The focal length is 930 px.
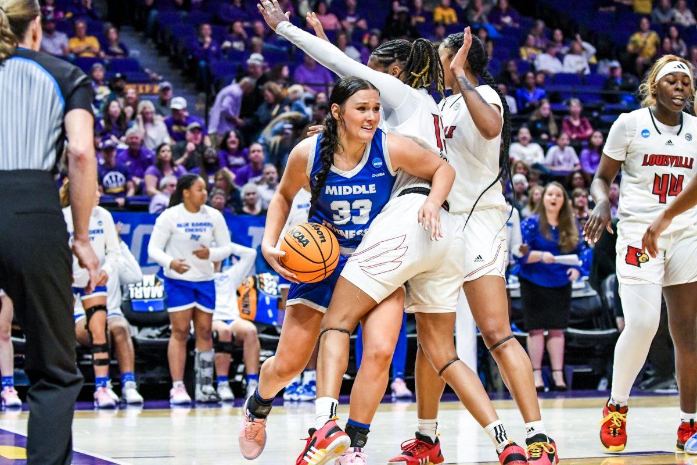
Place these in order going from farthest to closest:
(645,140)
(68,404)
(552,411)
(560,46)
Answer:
1. (560,46)
2. (552,411)
3. (645,140)
4. (68,404)

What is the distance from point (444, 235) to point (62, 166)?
245 inches

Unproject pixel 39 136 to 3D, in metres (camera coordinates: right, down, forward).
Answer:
(-1.07, -0.33, 3.20)

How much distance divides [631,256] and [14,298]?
3.39 m

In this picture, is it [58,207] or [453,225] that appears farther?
[453,225]

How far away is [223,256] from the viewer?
8688 mm

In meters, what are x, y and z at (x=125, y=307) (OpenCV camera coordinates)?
(-2.14, 0.72, 8.91)

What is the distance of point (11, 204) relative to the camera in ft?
10.2

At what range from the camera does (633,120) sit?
5297 mm

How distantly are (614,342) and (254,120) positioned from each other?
234 inches

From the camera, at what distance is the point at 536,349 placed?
9.14 meters

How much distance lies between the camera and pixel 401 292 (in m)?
4.21

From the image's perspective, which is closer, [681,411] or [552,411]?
[681,411]

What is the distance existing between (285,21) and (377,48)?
496 millimetres

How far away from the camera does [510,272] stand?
9.66m

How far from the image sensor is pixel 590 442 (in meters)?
5.43

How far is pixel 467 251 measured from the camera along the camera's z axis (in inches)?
176

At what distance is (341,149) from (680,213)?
169 cm

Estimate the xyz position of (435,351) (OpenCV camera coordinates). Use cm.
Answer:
(40, 54, 425)

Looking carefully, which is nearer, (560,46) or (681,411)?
(681,411)

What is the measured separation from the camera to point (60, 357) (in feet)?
10.4

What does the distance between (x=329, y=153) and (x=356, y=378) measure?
3.34 ft

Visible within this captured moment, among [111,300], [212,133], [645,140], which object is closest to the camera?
[645,140]
